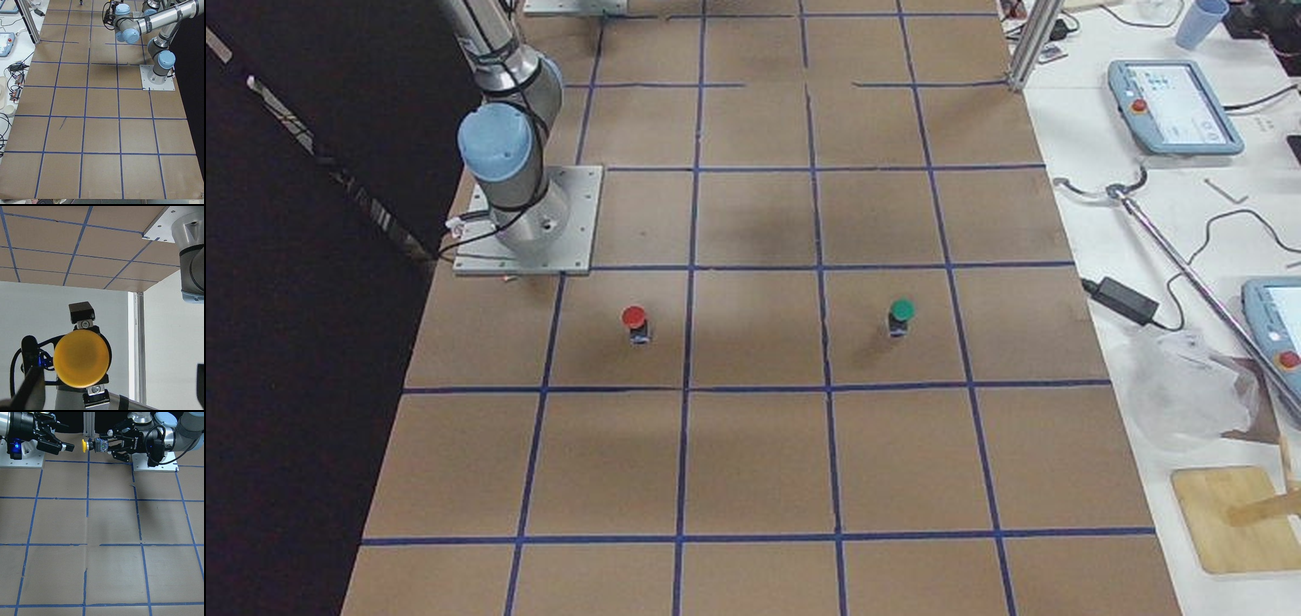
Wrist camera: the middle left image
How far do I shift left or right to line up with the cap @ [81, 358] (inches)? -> Left by 1.0 in
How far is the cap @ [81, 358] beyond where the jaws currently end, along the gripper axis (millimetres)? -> 23 mm
